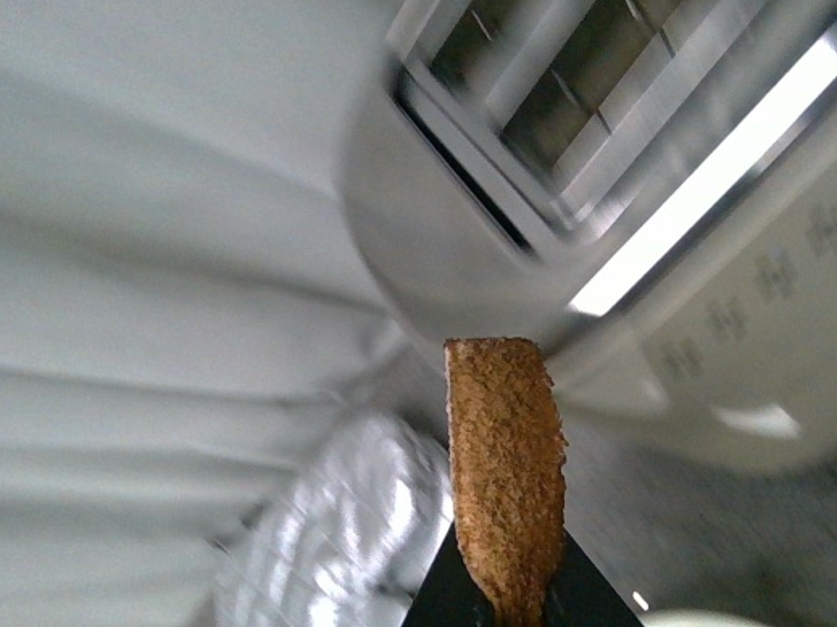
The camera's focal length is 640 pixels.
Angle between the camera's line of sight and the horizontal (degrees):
38
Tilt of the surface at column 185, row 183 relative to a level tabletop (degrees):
88
